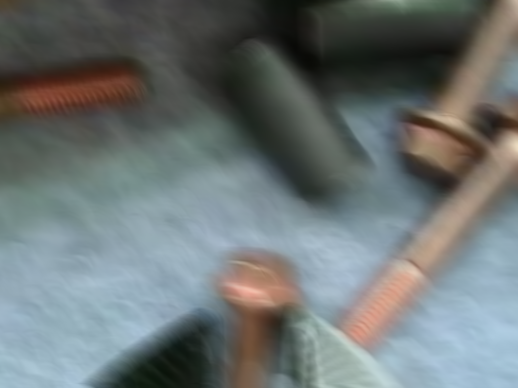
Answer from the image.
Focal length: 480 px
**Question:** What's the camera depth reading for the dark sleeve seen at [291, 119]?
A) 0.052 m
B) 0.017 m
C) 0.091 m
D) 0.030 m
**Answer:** C

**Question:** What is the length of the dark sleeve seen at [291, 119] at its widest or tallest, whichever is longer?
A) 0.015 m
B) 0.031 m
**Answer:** B

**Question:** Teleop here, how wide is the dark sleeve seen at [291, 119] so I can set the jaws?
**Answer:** 0.016 m

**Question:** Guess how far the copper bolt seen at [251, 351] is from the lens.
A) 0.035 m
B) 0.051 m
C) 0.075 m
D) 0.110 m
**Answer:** D

